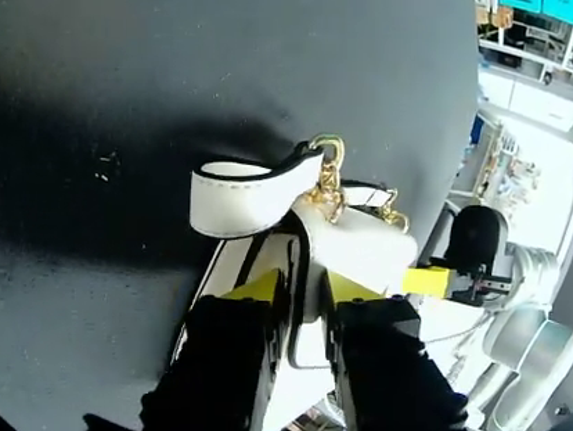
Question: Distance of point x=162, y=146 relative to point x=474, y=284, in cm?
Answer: The distance is about 30.6 centimeters.

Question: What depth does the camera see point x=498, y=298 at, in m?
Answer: Around 0.272 meters.

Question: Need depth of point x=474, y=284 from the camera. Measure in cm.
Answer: Around 25.7 centimeters.

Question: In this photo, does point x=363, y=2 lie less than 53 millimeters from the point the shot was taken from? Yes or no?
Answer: No.

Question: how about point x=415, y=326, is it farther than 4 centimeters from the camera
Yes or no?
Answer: Yes.

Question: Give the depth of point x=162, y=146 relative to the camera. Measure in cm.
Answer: Depth: 9.1 centimeters.

